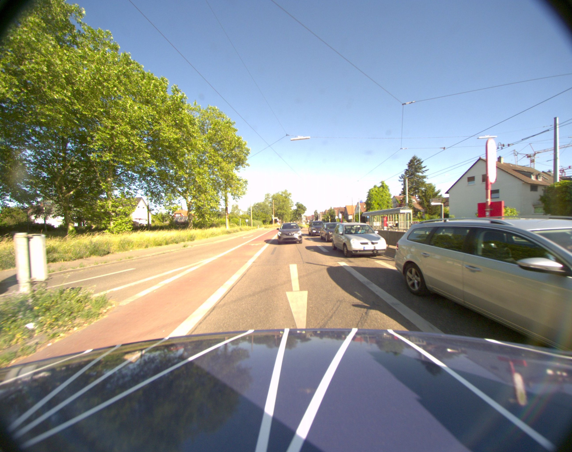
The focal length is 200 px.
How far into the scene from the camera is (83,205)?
26.2 m

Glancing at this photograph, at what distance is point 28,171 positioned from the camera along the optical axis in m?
19.4

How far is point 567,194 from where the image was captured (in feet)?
57.3

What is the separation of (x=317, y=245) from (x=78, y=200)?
26.4m

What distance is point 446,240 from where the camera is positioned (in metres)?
3.42

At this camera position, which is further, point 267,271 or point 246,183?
point 246,183

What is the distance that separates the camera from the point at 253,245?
15.8m

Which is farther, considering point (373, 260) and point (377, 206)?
point (377, 206)

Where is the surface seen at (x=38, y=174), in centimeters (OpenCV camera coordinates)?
(-2520, -542, 2038)

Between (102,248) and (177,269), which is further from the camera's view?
(102,248)

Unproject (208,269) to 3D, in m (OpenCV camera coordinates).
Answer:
(-3.11, 1.62, 7.97)

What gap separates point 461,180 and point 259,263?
44240 mm

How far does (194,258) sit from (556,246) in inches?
458

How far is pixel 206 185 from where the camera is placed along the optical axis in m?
24.6

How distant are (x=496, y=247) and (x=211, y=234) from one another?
2351cm

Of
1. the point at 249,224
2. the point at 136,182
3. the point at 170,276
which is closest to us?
the point at 170,276

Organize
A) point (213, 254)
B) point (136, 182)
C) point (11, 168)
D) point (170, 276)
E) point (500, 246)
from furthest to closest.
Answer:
point (136, 182) → point (11, 168) → point (213, 254) → point (170, 276) → point (500, 246)

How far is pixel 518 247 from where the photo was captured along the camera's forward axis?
7.82 feet

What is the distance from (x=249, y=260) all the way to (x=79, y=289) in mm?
5585

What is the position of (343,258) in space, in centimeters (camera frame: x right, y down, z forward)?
(258, 138, 923)

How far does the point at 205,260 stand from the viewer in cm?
1010

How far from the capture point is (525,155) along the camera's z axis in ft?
223

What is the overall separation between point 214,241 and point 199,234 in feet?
9.99
